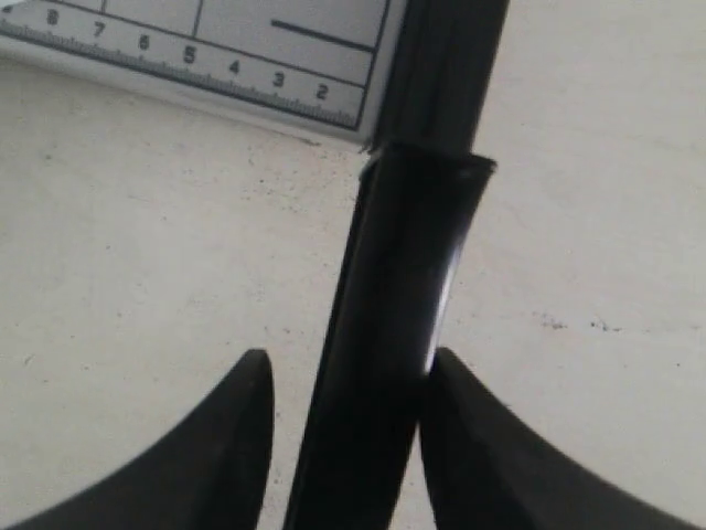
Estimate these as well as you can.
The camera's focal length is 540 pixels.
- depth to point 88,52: 120mm
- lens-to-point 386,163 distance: 91mm
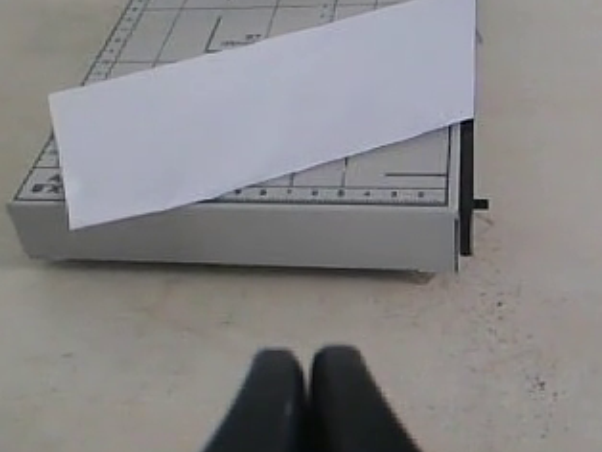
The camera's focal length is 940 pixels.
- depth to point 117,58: 452mm
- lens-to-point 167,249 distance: 376mm
